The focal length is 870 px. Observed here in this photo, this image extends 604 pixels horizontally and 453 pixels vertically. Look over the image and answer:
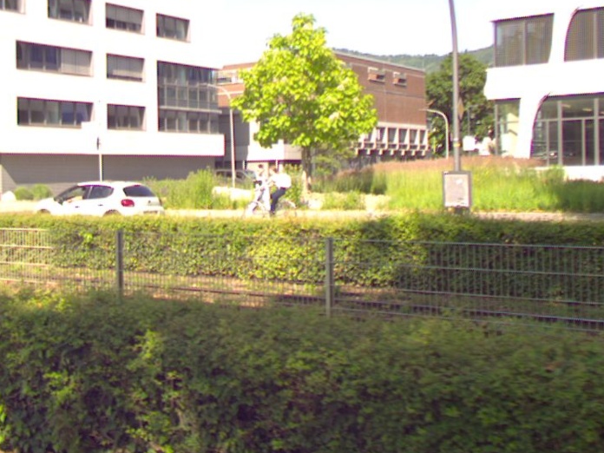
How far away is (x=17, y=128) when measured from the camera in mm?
48901

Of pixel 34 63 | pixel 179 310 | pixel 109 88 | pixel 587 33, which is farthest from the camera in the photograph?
pixel 109 88

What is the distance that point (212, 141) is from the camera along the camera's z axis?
65.8 m

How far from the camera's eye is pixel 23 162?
49.9 meters

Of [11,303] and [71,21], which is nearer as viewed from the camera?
[11,303]

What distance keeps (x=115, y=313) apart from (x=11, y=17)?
4339 cm

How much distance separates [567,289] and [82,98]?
155 feet

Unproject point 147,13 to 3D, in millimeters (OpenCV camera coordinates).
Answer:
(-10763, -14397, 58867)

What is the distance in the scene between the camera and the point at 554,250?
402 inches

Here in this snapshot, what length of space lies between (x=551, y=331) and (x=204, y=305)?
12.1 ft

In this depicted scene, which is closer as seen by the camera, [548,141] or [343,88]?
[343,88]

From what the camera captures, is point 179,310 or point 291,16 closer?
point 179,310

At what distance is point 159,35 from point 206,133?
818cm

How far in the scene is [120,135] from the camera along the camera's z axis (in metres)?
56.7

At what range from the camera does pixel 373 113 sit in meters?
40.8

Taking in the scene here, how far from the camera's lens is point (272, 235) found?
11.9 metres

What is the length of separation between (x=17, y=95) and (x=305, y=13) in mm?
21761

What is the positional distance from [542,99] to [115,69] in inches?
1111

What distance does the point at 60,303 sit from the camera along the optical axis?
33.1 ft

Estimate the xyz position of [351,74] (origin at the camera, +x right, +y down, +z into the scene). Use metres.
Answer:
(1.85, -5.88, 34.99)

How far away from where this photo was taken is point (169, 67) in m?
63.9

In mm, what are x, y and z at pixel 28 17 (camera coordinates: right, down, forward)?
(-16300, -12104, 49340)

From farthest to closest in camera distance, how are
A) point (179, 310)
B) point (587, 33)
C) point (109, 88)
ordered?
1. point (109, 88)
2. point (587, 33)
3. point (179, 310)
